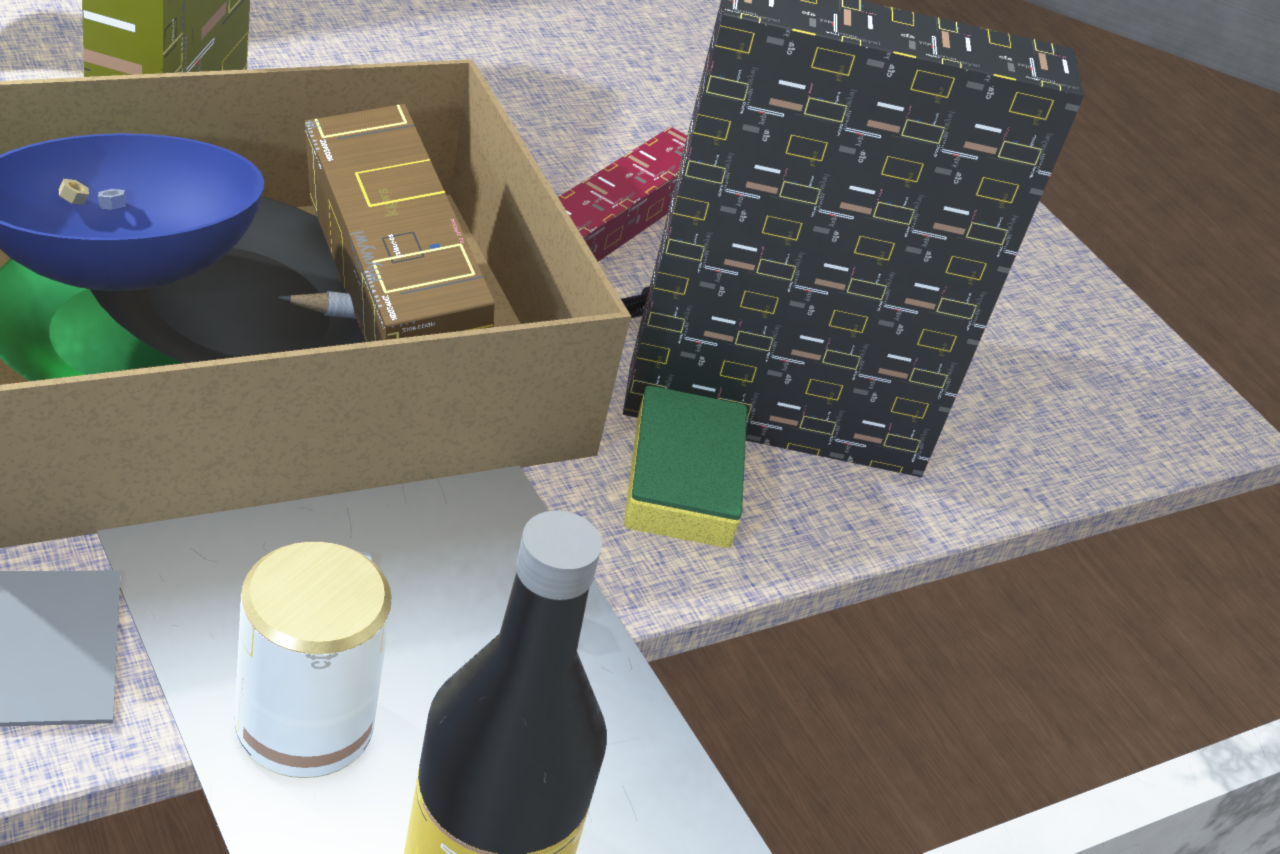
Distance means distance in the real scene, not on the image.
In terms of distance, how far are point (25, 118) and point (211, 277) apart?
0.161 metres

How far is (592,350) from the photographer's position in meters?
1.043

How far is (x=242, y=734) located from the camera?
2.876 feet

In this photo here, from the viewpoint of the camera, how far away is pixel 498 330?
1.000 metres

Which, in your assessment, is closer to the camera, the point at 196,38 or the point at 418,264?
the point at 418,264

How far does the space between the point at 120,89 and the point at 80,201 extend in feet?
0.333

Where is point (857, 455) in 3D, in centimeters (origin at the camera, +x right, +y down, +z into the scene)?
(15.0, 2.0, 115.3)

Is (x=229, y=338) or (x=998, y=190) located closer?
(x=998, y=190)

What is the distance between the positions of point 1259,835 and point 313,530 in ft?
1.853

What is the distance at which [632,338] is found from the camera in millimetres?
1214

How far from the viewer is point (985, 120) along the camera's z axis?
97.5 centimetres

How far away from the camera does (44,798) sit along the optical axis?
84.6cm

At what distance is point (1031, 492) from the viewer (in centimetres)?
117.3

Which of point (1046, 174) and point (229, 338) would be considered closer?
point (1046, 174)

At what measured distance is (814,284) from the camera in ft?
3.486

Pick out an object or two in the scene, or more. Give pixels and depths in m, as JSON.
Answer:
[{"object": "box", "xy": [392, 228], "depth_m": 1.064}, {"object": "can", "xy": [310, 658], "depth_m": 0.813}]

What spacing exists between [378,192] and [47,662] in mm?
366

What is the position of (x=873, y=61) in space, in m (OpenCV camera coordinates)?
(0.134, -0.209, 0.957)
